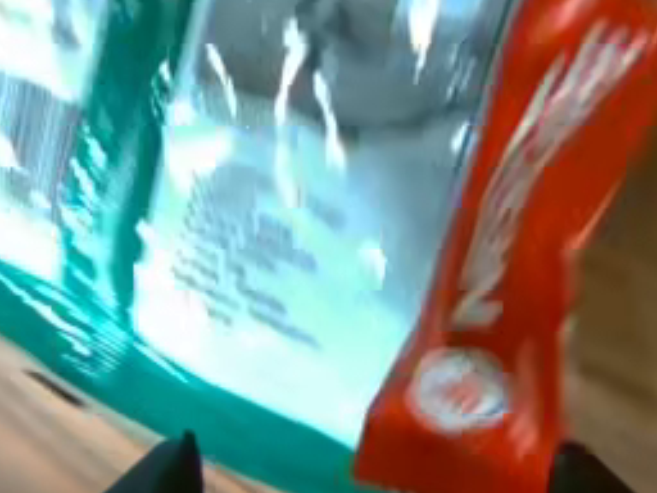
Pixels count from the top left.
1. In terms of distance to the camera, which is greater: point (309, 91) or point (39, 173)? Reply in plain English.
Looks like point (39, 173).
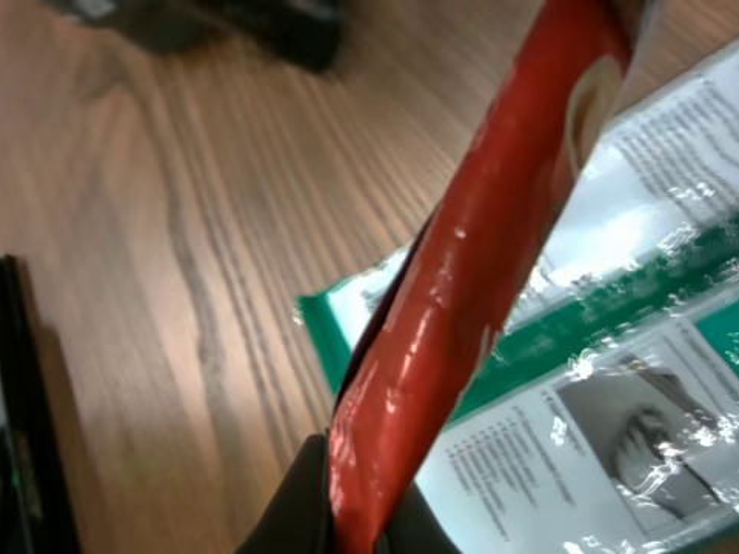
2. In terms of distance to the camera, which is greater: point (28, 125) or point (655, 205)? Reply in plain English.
Looks like point (28, 125).
